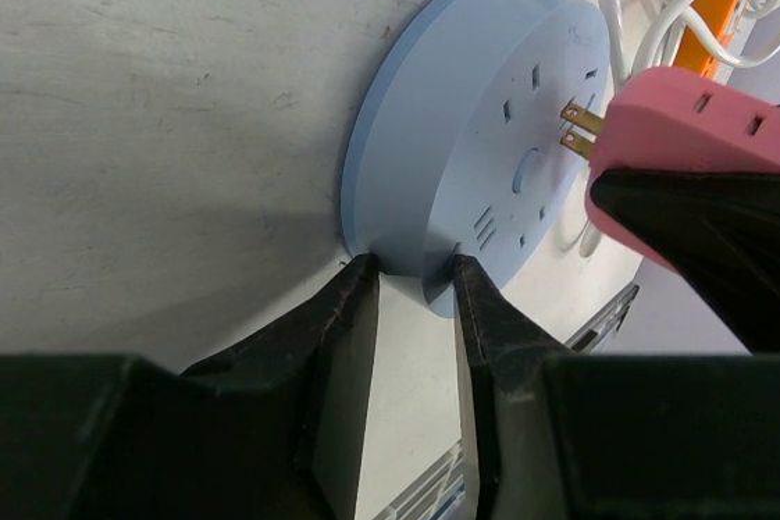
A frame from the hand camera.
jaw tip to the pink plug seen at (672, 120) distance (cm) = 7.5
lateral correction for the orange power strip seen at (720, 4) (cm; count right as positive) = 16.6
fingertip plane to the orange power strip seen at (720, 4) (cm) = 20.2
